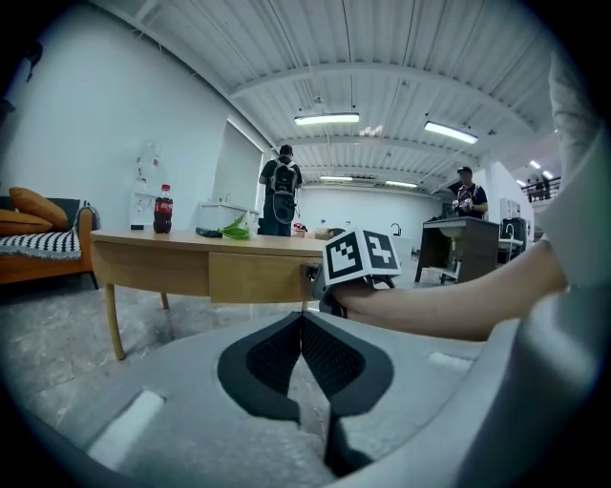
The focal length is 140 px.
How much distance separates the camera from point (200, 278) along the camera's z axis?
0.939 ft

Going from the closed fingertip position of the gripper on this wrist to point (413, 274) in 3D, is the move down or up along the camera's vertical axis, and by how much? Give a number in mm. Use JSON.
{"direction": "down", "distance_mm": 444}

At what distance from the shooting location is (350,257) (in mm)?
168

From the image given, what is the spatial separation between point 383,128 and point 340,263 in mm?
3743

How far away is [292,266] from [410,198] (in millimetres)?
6084

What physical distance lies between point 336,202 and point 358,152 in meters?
1.92

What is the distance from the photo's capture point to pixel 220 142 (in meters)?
2.00

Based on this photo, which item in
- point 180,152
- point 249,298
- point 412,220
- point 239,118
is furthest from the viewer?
point 412,220

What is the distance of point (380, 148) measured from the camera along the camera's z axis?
3.17 meters

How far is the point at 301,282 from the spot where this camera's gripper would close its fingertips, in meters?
0.22

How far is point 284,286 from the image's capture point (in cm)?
31.8

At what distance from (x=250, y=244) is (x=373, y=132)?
3.84 metres

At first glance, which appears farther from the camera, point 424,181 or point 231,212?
point 424,181

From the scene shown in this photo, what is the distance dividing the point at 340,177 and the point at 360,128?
2.28 metres

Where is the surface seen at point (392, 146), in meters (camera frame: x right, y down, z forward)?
(2.120, -2.238, 2.665)

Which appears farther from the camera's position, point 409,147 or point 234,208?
point 409,147

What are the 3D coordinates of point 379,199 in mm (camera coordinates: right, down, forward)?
(2844, -1555, 4801)

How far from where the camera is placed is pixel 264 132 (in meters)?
2.89

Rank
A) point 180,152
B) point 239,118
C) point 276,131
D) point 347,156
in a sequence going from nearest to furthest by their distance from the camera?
1. point 180,152
2. point 239,118
3. point 276,131
4. point 347,156

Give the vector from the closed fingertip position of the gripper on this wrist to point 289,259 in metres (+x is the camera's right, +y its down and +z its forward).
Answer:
(-0.035, -0.013, 0.208)

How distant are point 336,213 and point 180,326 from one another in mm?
5229

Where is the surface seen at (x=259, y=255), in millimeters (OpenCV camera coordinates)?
(-91, 30, 299)

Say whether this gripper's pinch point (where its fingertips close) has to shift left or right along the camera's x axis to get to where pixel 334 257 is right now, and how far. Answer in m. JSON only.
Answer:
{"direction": "right", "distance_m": 0.036}

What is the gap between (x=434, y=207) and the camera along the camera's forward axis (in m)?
4.29

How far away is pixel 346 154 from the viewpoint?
3866mm

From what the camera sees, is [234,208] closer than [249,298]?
No

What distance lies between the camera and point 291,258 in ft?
1.05
